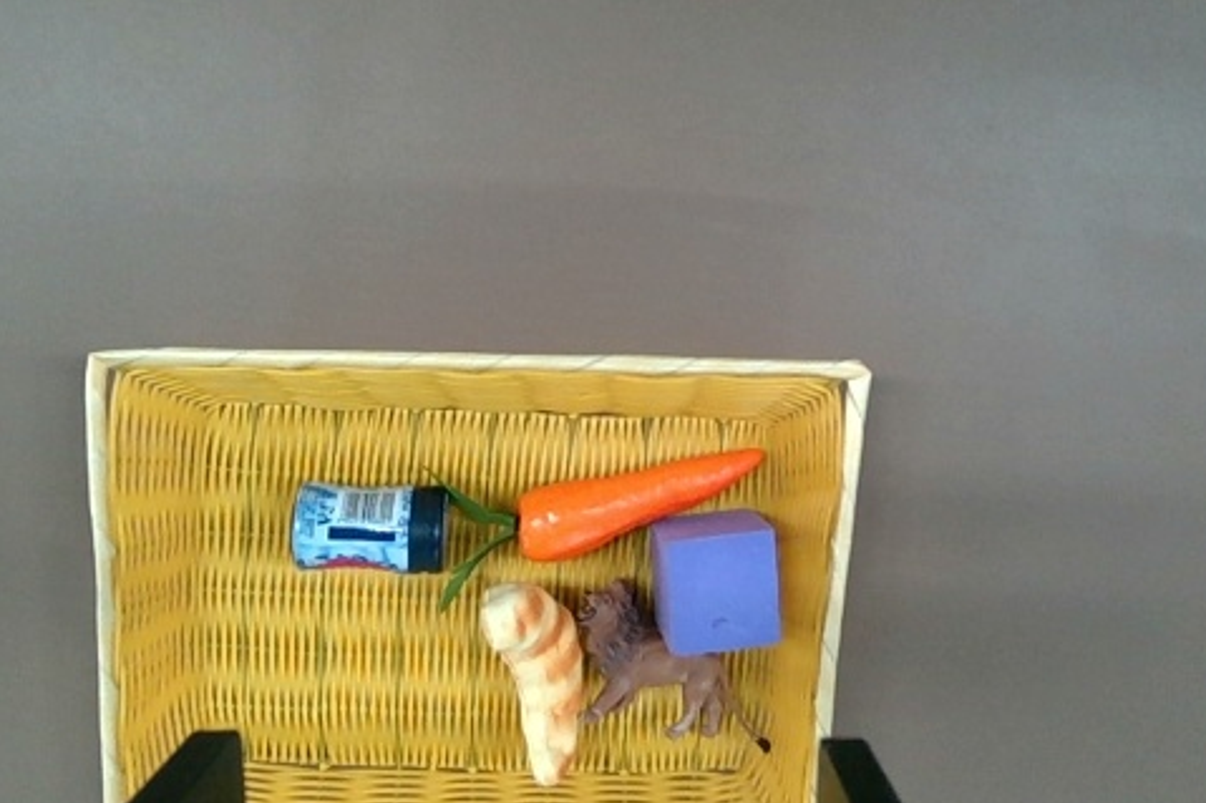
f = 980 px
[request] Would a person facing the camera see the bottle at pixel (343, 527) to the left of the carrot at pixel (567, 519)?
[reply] no
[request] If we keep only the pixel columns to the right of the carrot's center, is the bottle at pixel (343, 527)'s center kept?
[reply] no
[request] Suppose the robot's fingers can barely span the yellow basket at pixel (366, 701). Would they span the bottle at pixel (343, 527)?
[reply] yes
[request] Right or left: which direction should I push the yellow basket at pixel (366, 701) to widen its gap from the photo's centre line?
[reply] left
